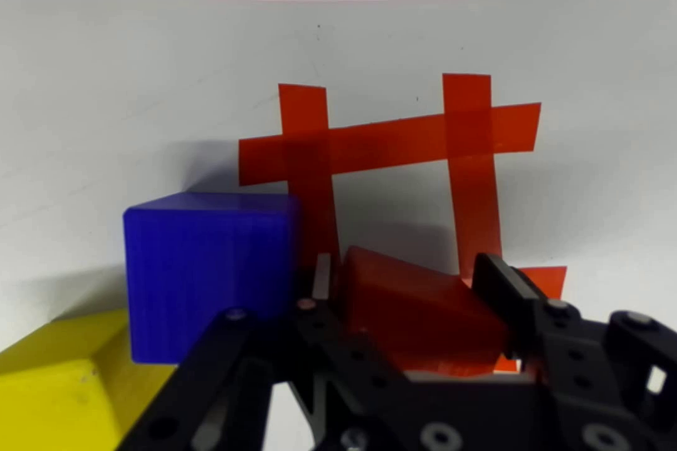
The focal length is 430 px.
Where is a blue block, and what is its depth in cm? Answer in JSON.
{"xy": [209, 269], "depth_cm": 12.9}
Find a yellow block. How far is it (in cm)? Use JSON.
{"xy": [33, 400], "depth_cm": 13.7}
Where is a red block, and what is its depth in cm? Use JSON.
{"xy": [422, 325], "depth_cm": 13.4}
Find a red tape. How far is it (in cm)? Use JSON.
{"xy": [390, 145], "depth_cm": 17.0}
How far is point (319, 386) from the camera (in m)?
0.101
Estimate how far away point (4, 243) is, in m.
0.179
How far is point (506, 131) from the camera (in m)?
0.168
